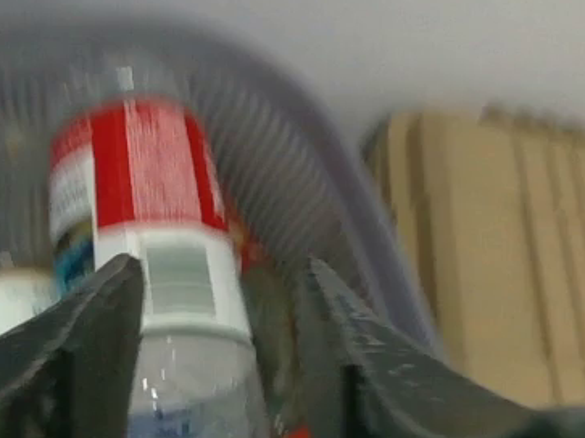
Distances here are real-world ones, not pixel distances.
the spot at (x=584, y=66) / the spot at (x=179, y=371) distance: 31.1 centimetres
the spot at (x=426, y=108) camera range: 43.5 centimetres
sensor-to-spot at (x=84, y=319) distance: 10.2 centimetres
